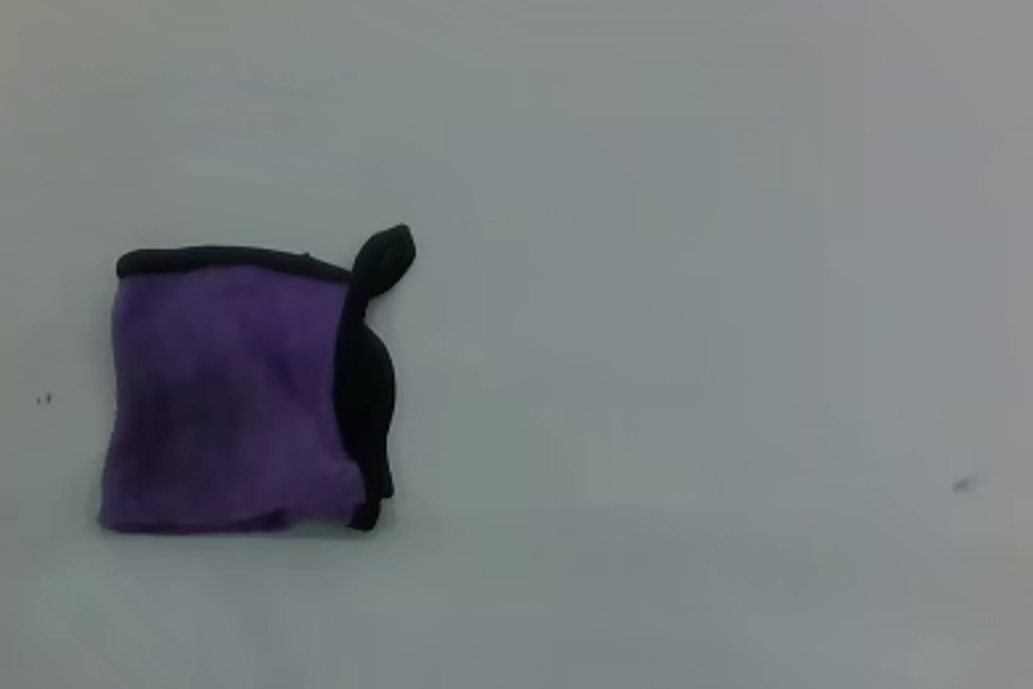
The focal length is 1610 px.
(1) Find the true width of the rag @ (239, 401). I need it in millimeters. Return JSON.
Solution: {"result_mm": 104}
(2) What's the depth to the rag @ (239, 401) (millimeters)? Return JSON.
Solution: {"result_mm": 584}
